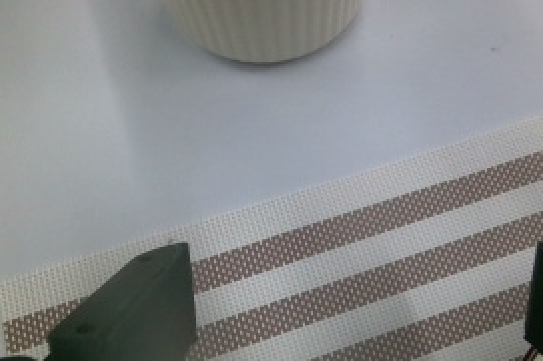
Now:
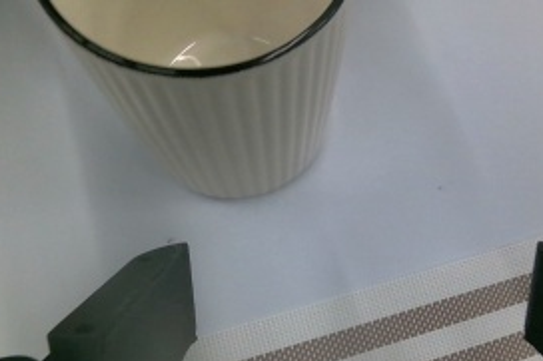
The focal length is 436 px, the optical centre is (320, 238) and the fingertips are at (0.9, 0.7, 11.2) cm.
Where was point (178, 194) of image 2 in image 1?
[199, 61]
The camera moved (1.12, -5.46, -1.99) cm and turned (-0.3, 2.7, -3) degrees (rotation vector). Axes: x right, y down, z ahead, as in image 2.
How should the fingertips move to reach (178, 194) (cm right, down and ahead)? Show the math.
In image 1: (199, 61)
Lens distortion: small
With the camera's turn undone = (199, 61) rotated by (0.3, -2.7, 3) degrees = (186, 49)
Parallax in y = 49 - 194 = -145 px
Pixels from centre = 49 - 238 = -189 px
Depth = (focal length * move down - pixels from centre * move ahead) / parallax = (436 * (-5.46) - (-189) * (-1.99)) / (-145) = (-2380.56 - 376.11) / (-145) = -2756.67 / (-145) = 19.0 cm
Right of the camera = (x - centre x) * depth / focal length = (178 - 320) * 19.0 / 436 = -6.2 cm
Down from the camera = (y - centre y) * depth / focal length = (194 - 238) * 19.0 / 436 = -1.9 cm
From the fingertips = (right, down, depth) - fingertips = (-6.2, -1.9, 19.0) - (0.9, 0.7, 11.2) = (-7.1, -2.6, 7.8) cm
Between the fingers? no
